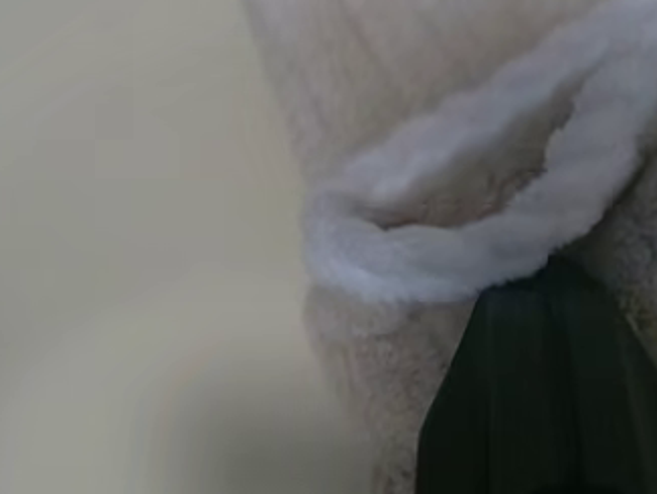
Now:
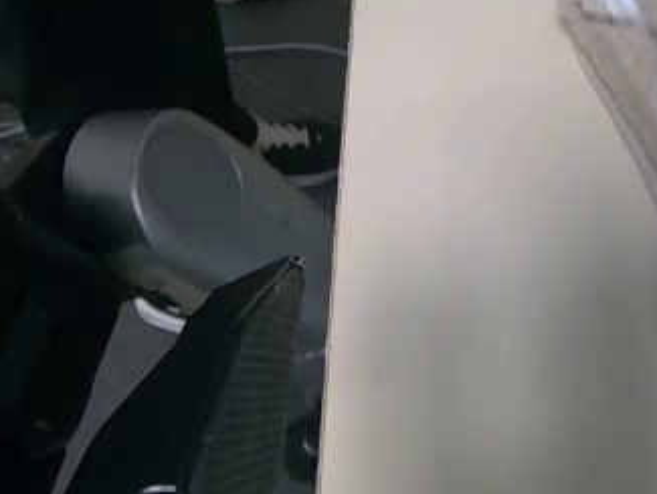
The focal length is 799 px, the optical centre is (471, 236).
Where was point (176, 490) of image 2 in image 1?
on the gripper
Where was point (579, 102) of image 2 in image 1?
[231, 303]
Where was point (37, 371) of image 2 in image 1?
out of view
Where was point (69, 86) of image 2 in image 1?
out of view
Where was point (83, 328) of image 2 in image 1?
out of view
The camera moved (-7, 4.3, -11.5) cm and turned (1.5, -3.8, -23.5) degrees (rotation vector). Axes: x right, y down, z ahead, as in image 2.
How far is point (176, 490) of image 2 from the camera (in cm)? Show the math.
In image 1: it moves with the camera, so can't triangulate
Depth ≈ 7.8 cm
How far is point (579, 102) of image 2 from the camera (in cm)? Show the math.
In image 1: (231, 303)
Lens distortion: small
With the camera's turn undone = (231, 303) rotated by (-1.5, 3.8, 23.5) degrees = (275, 233)
Parallax in x = 275 − 579 = -304 px
Pixels from centre = 275 − 471 = -196 px
Depth = (focal length × move right − pixels from centre × move ahead) / parallax = (799 × (-7) − (-196) × (-11.5)) / (-304) = (-5593 − 2254) / (-304) = -7847 / (-304) = 25.8 cm
